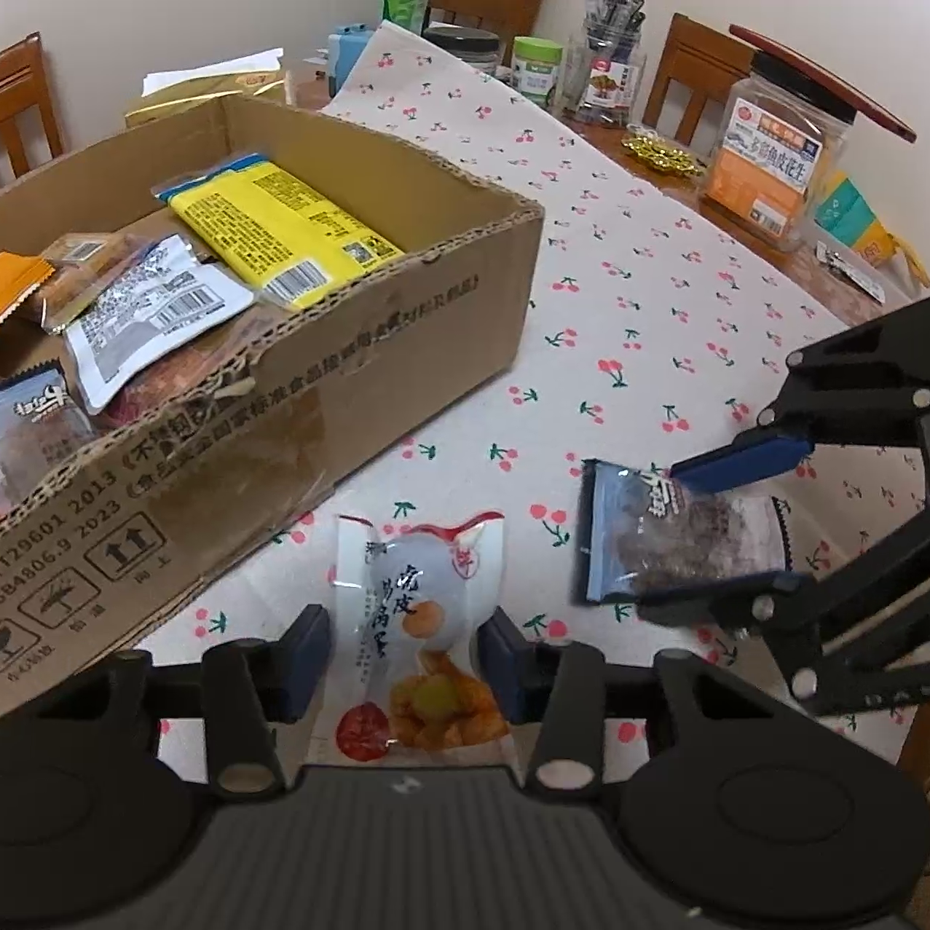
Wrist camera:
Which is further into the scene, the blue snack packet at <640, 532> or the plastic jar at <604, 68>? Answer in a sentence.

My answer is the plastic jar.

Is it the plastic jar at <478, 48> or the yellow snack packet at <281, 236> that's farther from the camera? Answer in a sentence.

I think the plastic jar.

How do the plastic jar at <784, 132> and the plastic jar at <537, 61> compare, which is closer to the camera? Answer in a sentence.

The plastic jar at <784, 132> is closer to the camera.

